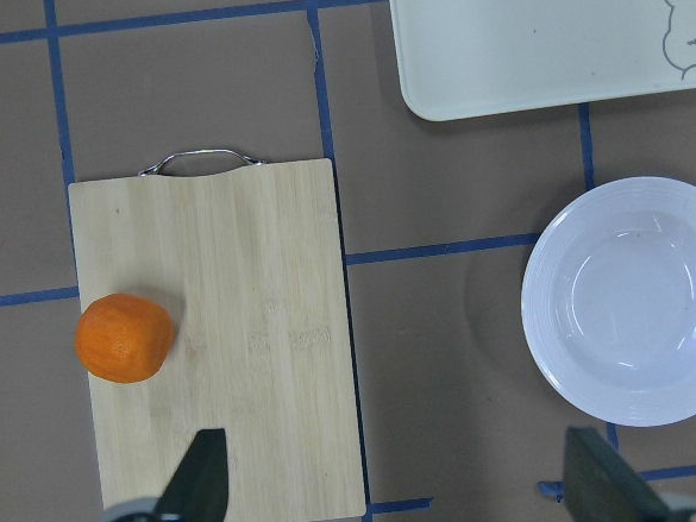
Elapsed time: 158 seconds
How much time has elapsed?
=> 158 seconds
What depth does the camera see pixel column 633, row 228 at? A rough figure will do. Say it as you would aloud.
=> five hundred two millimetres
Find the depth of pixel column 7, row 436. A rough figure will do. Say it as you would aloud.
=> five hundred eighteen millimetres
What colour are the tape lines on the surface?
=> Blue
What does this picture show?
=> A wooden board with a round orange object on it, next to a white plate and a white tray on a brownish-grey surface marked with blue tape.
Please estimate how far the orange near column 126, row 338 lies from pixel column 7, row 436. A rough figure will do. Say it as you would aloud.
=> one hundred ninety-eight millimetres
Is the gap between the camera and the orange near column 126, row 338 smaller than 900 millimetres? Reply YES or NO.
=> YES
